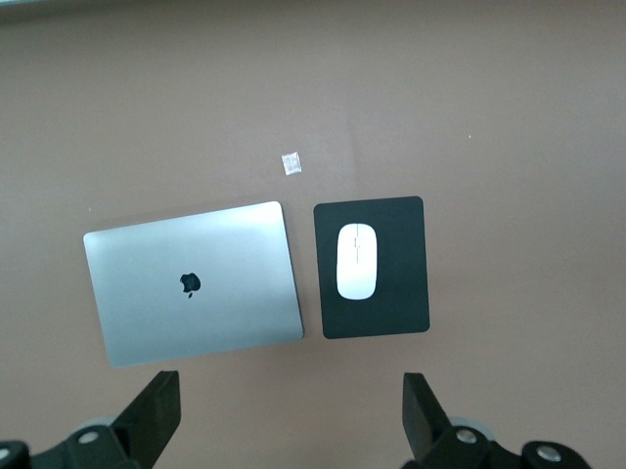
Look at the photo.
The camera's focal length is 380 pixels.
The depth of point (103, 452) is 10 cm.
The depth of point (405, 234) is 57 cm.
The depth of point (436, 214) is 57 cm.
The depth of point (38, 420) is 60 cm.
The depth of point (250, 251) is 56 cm.
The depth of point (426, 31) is 54 cm.
